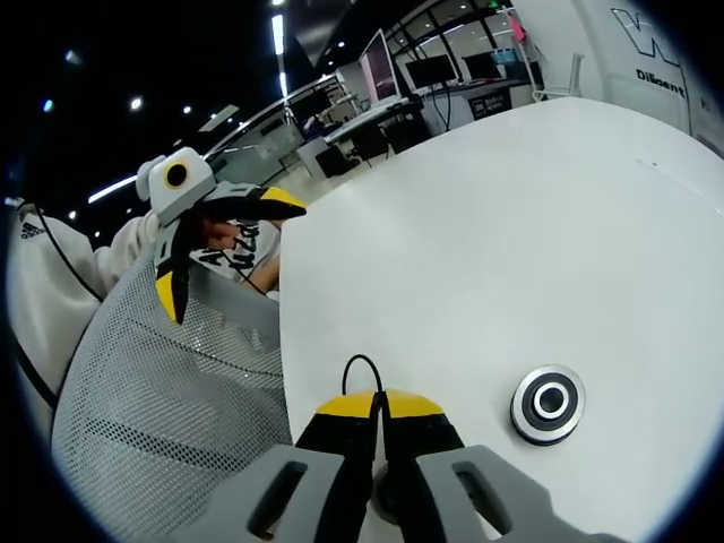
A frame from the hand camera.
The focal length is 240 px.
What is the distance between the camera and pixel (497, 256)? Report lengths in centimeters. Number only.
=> 19
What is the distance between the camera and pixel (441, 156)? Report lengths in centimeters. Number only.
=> 40
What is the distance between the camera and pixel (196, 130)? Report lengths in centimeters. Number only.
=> 314
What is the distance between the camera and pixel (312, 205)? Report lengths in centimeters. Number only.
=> 50
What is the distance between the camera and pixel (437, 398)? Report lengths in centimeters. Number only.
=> 13
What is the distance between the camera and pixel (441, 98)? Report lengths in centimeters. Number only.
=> 161
